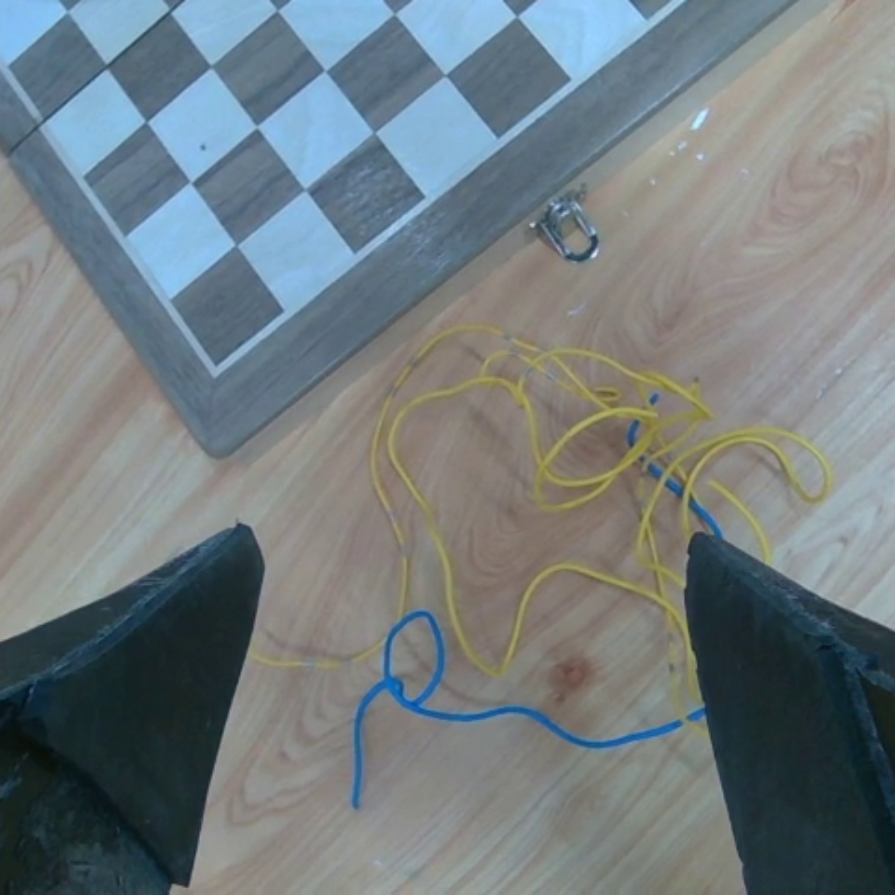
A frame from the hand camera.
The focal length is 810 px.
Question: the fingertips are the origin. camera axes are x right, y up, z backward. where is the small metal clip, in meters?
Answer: (0.033, 0.100, -0.123)

